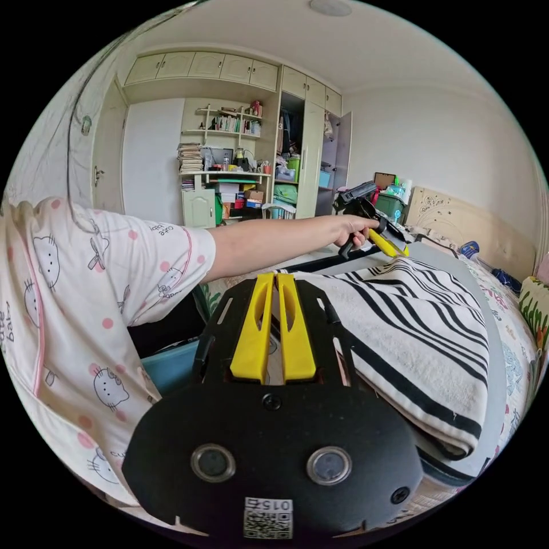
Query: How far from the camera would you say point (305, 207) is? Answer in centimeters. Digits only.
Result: 354.2
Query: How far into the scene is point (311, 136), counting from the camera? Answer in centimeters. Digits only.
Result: 270.3
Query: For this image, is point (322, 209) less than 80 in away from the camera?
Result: No
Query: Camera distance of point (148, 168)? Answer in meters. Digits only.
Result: 2.246
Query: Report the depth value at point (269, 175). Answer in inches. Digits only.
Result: 110.3
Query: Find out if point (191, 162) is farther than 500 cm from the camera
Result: No
